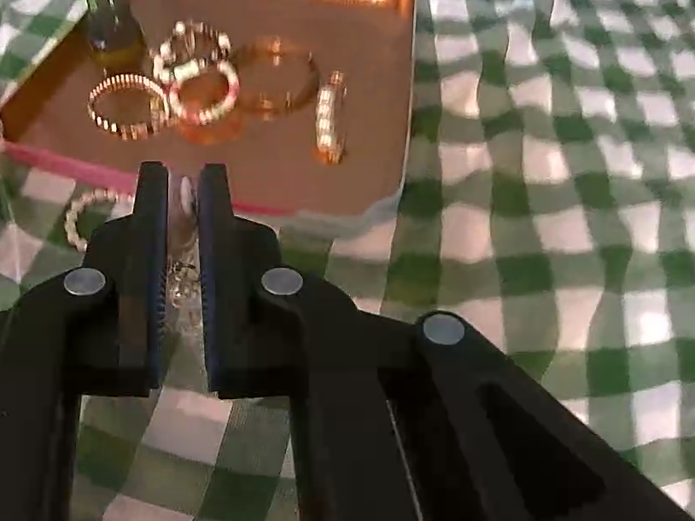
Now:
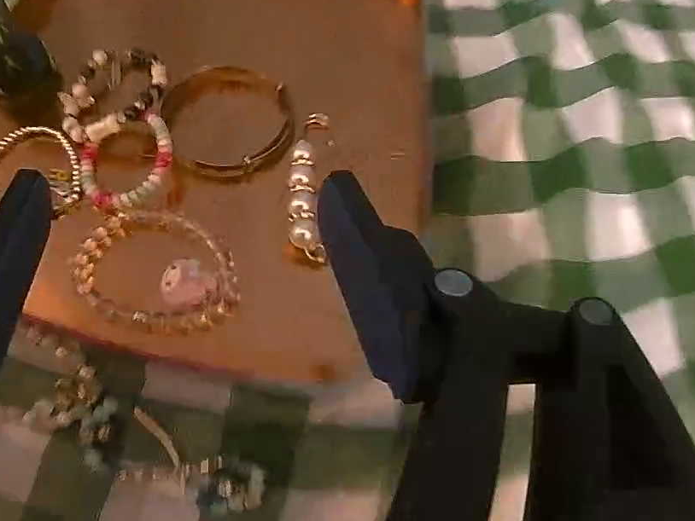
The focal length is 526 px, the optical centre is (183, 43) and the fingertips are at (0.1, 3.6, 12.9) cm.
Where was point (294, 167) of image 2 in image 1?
[319, 105]
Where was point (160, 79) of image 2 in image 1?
[225, 45]
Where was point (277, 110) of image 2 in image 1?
[308, 70]
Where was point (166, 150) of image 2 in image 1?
[235, 86]
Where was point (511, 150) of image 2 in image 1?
[470, 106]
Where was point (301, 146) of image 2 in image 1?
[325, 93]
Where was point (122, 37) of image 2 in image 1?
[194, 17]
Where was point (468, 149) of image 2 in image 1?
[438, 103]
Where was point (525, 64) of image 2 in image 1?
[485, 55]
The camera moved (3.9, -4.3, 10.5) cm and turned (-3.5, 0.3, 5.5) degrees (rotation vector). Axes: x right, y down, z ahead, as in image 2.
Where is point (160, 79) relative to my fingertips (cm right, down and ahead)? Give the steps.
Match in image 1: (225, 45)
Lens distortion: small
Corrected for the turn = (225, 45) rotated by (3.5, -0.3, -5.5) degrees = (221, 9)
Parallax in y = 9 - 79 = -70 px
Pixels from centre = 9 - 43 = -34 px
Depth = (focal length × move down - pixels from centre × move ahead) / parallax = (526 × (-4.3) - (-34) × 10.5) / (-70) = (-2261.8 - (-357)) / (-70) = -1904.8 / (-70) = 27.2 cm
Right of the camera = (x - centre x) × depth / focal length = (160 - 183) × 27.2 / 526 = -1.2 cm
Down from the camera = (y - centre y) × depth / focal length = (79 - 43) × 27.2 / 526 = 1.9 cm
Offset = (right, down, depth) - fingertips = (-1.2, 1.9, 27.2) - (0.1, 3.6, 12.9) = (-1.3, -1.7, 14.3) cm
Between the fingers? no
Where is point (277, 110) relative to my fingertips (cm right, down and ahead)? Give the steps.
Match in image 1: (308, 70)
Lens distortion: small
Corrected for the turn = (308, 70) rotated by (3.5, -0.3, -5.5) degrees = (305, 26)
Parallax in y = 26 - 110 = -84 px
Pixels from centre = 26 - 43 = -17 px
Depth = (focal length × move down - pixels from centre × move ahead) / parallax = (526 × (-4.3) - (-17) × 10.5) / (-84) = (-2261.8 - (-178.5)) / (-84) = -2083.3 / (-84) = 24.8 cm
Right of the camera = (x - centre x) × depth / focal length = (277 - 183) × 24.8 / 526 = 4.4 cm
Down from the camera = (y - centre y) × depth / focal length = (110 - 43) × 24.8 / 526 = 3.2 cm
Offset = (right, down, depth) - fingertips = (4.4, 3.2, 24.8) - (0.1, 3.6, 12.9) = (4.3, -0.4, 11.9) cm
Between the fingers? no
